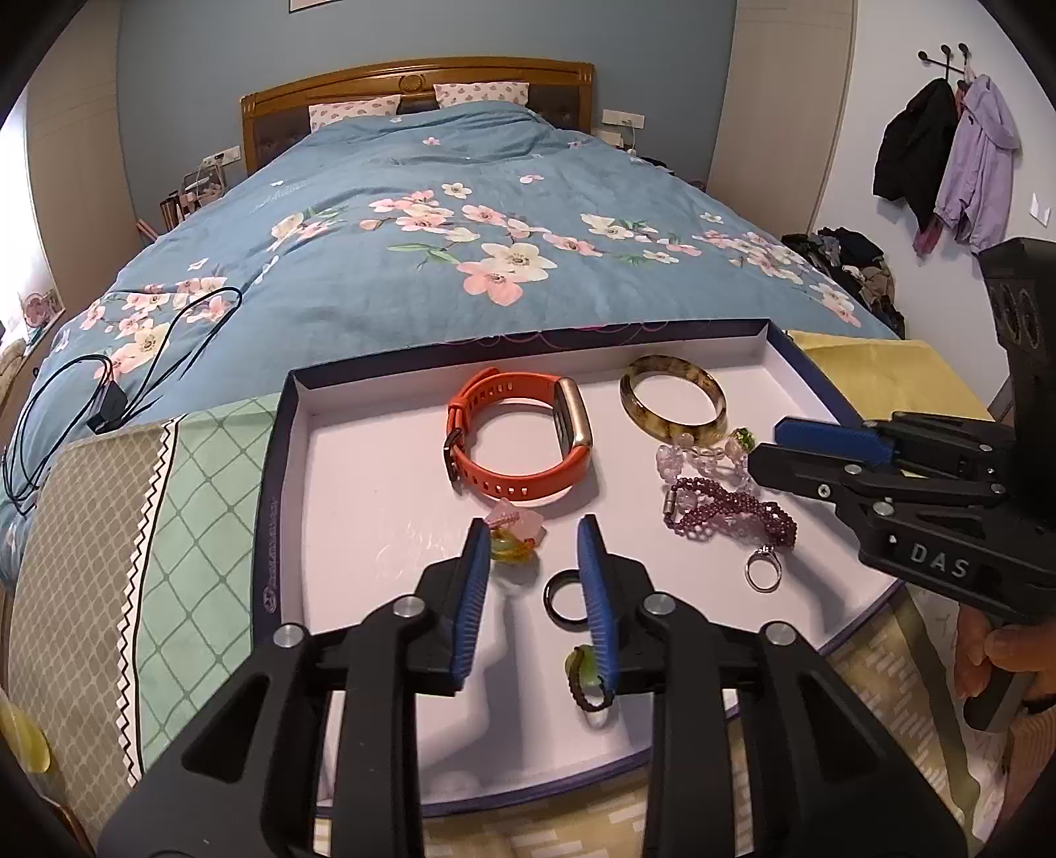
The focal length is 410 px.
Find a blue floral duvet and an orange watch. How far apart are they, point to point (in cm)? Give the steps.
Blue floral duvet: at (467, 222), depth ~ 53.4 cm
Orange watch: at (493, 385), depth ~ 19.8 cm
Gap across the image ~ 28.6 cm
Depth gap = 53.4 - 19.8 = 33.6 cm
Distance = sqrt(gap across the image**2 + depth gap**2) = sqrt(28.6**2 + 33.6**2) = 44.1 cm
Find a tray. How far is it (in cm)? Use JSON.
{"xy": [361, 505], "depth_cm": 16.2}
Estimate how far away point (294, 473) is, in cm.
15.9
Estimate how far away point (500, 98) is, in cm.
138.5
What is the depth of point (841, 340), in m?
0.288
